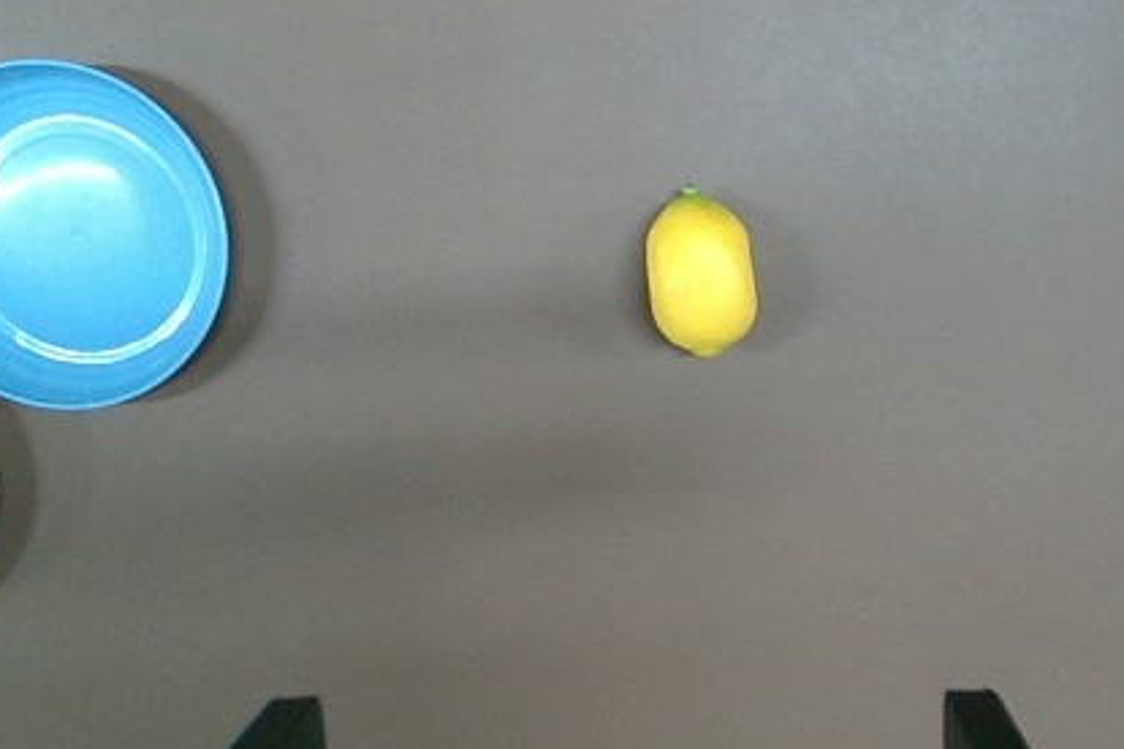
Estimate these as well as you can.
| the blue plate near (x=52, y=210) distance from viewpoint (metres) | 0.602 |
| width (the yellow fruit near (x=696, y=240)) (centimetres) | 5.4 |
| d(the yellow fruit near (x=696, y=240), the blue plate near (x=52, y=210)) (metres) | 0.376 |
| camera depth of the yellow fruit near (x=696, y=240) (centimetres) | 55.5 |
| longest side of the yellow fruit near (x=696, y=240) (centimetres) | 9.2 |
